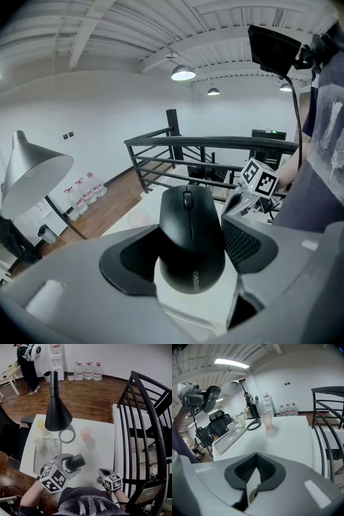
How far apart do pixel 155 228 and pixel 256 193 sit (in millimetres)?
231

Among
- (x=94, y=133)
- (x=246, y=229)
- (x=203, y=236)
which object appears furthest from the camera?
(x=94, y=133)

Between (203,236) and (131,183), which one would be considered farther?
(131,183)

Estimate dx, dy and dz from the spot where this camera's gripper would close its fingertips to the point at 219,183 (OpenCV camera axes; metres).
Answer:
(0.386, 0.046, 0.709)

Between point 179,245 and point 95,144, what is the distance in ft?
8.821

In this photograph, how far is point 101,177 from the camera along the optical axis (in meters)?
2.231

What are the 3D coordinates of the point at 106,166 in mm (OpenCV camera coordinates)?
(-1596, -134, 2304)

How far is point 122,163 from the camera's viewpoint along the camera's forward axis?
2625 millimetres

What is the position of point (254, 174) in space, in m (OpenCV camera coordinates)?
(0.196, 0.006, 0.195)

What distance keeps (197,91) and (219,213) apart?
6.436 m

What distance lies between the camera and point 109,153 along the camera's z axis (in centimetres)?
232.2

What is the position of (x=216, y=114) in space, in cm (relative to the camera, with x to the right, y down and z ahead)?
(233.6, -317.0, 468.1)

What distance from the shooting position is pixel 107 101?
1.973 meters

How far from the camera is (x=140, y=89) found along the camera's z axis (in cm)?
252.6

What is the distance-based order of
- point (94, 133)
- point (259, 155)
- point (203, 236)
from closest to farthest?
point (203, 236)
point (259, 155)
point (94, 133)

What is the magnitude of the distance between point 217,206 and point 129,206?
5.537ft

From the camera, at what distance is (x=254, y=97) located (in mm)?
3199

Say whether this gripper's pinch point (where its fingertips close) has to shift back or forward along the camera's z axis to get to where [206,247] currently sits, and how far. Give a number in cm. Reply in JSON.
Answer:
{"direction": "back", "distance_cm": 2.8}

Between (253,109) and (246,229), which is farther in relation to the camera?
(253,109)

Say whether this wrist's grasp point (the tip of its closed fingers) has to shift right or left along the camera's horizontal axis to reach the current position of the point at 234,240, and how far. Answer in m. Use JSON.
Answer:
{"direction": "right", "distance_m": 0.034}

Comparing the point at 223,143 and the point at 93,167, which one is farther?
the point at 93,167

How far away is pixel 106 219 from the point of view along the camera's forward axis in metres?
1.510

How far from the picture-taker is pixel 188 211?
9.8cm

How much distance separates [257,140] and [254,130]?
19.066ft

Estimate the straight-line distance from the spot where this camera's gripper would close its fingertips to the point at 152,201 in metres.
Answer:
0.472

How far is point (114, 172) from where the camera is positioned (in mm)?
2486
